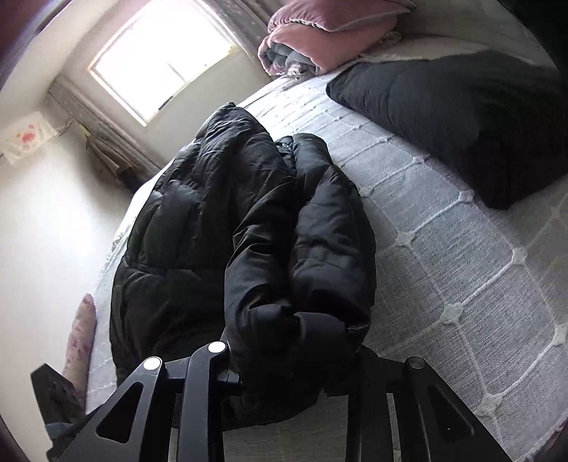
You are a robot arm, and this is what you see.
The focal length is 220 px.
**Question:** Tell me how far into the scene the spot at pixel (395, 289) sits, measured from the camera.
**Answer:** 14.6 centimetres.

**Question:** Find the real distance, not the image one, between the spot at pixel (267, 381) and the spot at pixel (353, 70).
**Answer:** 45.8 centimetres.

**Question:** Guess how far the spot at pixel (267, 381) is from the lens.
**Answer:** 7.4 centimetres.

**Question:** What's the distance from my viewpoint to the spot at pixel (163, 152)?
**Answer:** 201.5 centimetres.

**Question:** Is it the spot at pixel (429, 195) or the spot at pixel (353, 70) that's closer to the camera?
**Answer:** The spot at pixel (429, 195).

